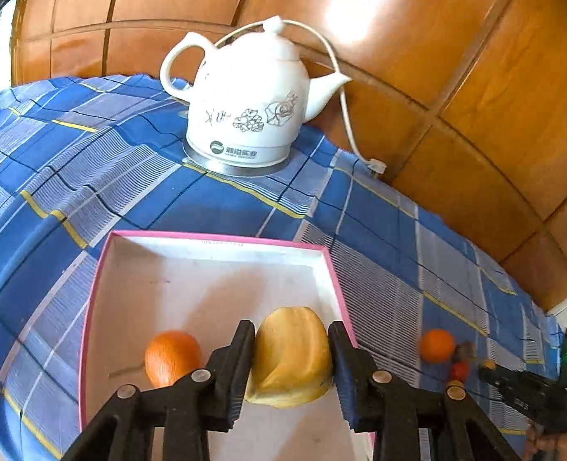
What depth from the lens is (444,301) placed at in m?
0.292

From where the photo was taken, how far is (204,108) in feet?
0.844

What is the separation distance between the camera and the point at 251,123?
26.1cm

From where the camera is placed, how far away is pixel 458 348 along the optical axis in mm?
225

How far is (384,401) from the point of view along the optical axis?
0.198 ft

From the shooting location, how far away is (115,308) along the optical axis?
6.03 inches

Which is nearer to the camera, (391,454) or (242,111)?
(391,454)

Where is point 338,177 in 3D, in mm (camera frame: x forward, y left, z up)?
(384, -85, 84)

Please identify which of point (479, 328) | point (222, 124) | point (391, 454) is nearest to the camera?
point (391, 454)

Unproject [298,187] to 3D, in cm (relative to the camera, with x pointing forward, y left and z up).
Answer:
(32.9, -1.9, 5.7)

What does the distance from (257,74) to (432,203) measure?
0.414 meters

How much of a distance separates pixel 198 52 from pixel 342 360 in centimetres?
56.6

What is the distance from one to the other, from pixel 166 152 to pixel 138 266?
180 mm

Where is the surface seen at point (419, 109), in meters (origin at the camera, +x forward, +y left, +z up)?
(0.361, -0.233, 0.219)

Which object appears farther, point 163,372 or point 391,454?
point 163,372

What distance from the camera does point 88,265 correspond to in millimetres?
173

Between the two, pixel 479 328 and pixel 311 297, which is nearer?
pixel 311 297

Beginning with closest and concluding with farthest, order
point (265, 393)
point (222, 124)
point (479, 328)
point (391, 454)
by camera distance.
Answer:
point (391, 454) → point (265, 393) → point (222, 124) → point (479, 328)

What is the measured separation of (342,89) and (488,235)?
452 millimetres

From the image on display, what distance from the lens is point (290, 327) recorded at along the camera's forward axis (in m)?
0.106

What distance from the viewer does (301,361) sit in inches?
3.62

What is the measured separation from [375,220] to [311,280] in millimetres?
165
